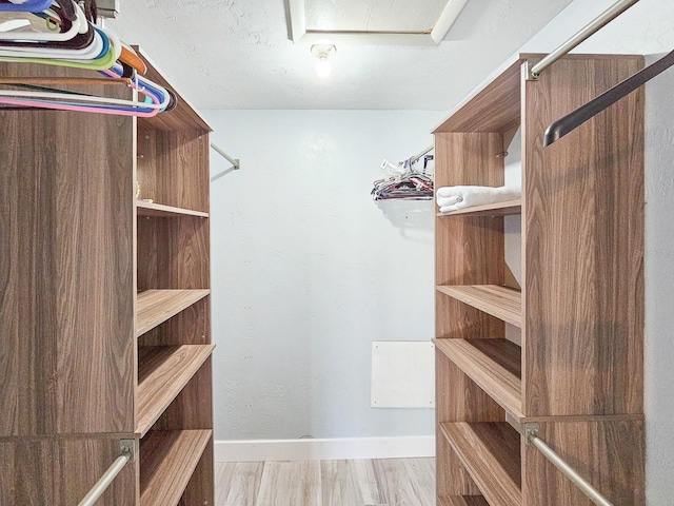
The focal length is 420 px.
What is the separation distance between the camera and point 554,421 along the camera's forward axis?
1100 mm

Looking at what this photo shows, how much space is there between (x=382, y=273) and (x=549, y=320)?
5.14 feet

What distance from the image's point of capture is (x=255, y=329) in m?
2.62

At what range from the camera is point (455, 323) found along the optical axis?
195 cm

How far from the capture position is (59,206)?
101 cm

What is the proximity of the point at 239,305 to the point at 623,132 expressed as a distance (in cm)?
212

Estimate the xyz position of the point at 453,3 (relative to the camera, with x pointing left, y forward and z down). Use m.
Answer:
(-0.38, 1.39, -0.82)

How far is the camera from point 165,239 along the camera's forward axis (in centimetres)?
185

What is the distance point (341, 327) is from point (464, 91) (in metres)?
1.54

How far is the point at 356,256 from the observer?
263 cm

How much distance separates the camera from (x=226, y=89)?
2.24 m

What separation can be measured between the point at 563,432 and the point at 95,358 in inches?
47.5

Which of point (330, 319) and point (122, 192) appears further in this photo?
point (330, 319)

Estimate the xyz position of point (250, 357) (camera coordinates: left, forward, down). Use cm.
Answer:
(54, 262, 65)

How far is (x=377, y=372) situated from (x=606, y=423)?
1646 millimetres

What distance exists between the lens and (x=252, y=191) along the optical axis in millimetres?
2586

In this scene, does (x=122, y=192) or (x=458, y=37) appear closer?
(x=122, y=192)

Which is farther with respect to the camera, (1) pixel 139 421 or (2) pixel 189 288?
(2) pixel 189 288

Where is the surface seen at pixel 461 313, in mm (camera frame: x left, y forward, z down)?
(-575, 1944, 279)

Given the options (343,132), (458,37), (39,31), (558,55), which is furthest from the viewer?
(343,132)

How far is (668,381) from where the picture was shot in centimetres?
103

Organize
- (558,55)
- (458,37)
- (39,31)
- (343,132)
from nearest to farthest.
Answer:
1. (39,31)
2. (558,55)
3. (458,37)
4. (343,132)

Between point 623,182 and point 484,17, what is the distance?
2.66ft
